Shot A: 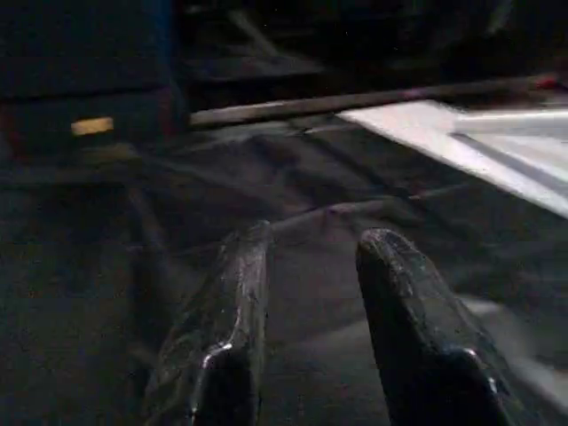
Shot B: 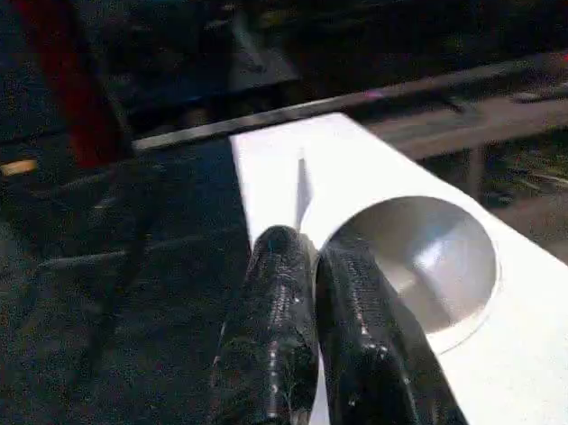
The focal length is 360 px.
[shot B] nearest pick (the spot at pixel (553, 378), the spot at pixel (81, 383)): spot at pixel (553, 378)
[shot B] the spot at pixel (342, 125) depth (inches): 24
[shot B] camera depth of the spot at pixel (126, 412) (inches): 9
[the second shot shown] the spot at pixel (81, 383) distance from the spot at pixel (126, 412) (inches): 2
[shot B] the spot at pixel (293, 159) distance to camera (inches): 21
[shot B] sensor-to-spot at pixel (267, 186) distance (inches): 18
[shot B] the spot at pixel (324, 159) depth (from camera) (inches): 20
